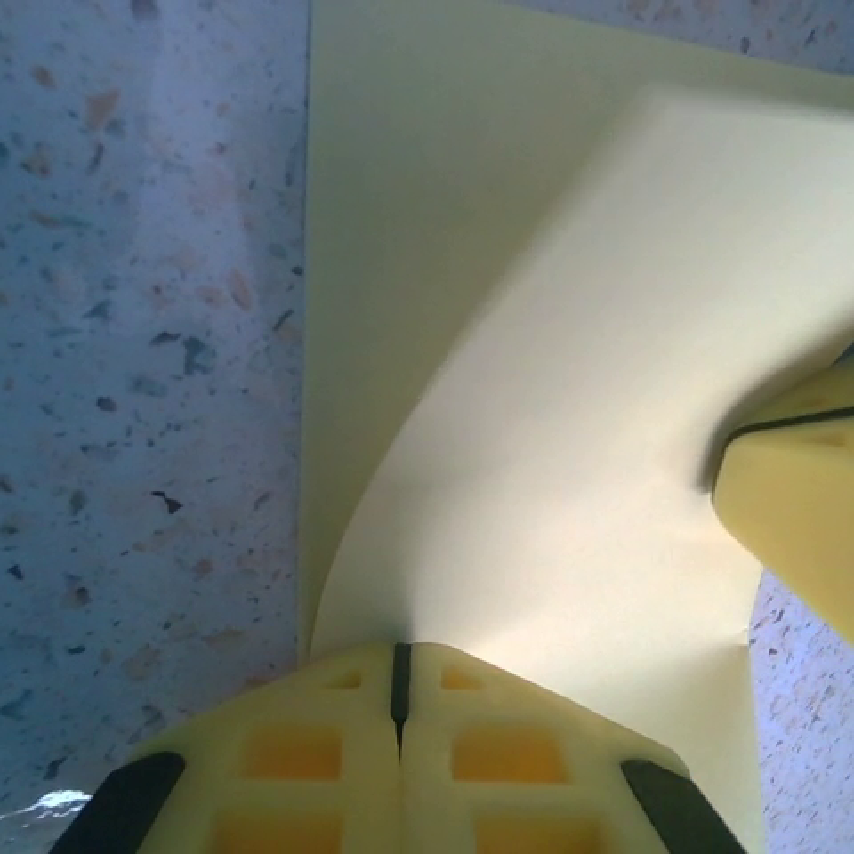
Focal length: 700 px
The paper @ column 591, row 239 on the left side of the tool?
no
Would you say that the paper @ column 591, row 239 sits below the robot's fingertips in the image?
no
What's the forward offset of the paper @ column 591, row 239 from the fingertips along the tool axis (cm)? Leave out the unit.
1.4
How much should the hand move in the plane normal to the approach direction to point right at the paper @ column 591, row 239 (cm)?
right by 2.2 / up by 5.6
